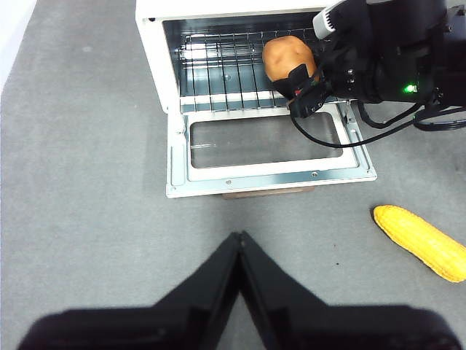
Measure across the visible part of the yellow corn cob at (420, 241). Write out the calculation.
Real size ≈ 4.2 cm
Endpoints: (413, 253), (431, 225)
Apparent size = sqrt((431 - 413)^2 + (253 - 225)^2) = 33 px
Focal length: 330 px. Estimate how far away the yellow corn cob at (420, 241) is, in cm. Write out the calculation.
Distance from the camera = focal length * real size / apparent size = 330 * 4.2 / 33 = 42.0 cm
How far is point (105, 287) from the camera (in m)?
0.431
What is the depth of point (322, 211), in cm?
48.3
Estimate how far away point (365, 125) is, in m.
0.556
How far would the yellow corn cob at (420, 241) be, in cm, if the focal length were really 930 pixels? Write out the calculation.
Distance from the camera = focal length * real size / apparent size = 930 * 4.2 / 33 = 118.4 cm
